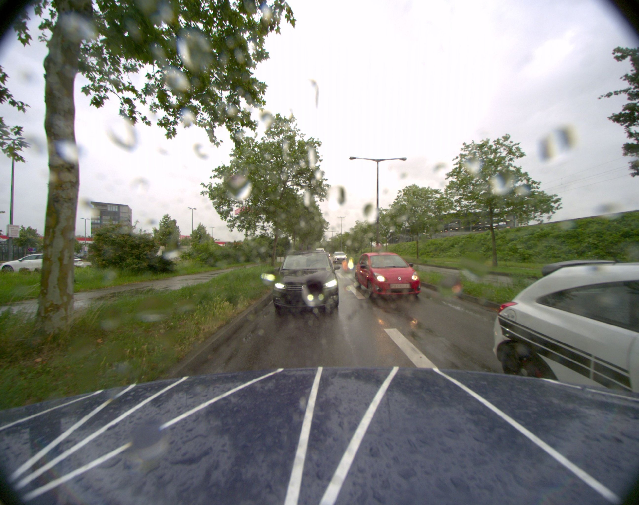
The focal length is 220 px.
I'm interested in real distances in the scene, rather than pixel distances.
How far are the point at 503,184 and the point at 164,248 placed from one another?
1436 inches

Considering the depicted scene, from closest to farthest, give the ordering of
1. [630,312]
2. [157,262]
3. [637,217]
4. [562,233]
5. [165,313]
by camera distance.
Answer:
[630,312] < [165,313] < [157,262] < [637,217] < [562,233]

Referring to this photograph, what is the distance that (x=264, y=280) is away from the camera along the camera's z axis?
11.6 m

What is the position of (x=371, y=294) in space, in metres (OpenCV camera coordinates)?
(1.65, 1.29, 7.33)

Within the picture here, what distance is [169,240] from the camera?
2800 cm

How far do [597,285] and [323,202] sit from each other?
1669 centimetres

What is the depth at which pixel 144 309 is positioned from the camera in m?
5.26

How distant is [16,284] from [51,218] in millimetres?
11376

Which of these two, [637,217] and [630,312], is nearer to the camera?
[630,312]

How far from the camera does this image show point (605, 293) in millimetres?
1742

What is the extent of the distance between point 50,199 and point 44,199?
0.20 ft

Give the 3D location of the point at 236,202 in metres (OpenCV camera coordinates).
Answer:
(-6.76, -4.18, 18.04)

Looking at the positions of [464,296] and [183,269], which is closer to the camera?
[464,296]

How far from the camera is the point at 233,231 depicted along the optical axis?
18497 mm

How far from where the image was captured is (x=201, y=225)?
3559cm

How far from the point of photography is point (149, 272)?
48.3ft

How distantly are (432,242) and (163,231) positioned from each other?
61.0 meters

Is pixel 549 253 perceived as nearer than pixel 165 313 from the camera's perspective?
No

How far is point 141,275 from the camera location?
13.7m

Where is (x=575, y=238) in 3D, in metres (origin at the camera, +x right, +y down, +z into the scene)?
(29.13, -1.89, 25.64)

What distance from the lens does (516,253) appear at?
30472 millimetres

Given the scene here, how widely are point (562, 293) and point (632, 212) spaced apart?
124 ft

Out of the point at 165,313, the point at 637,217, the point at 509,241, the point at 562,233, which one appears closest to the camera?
the point at 165,313
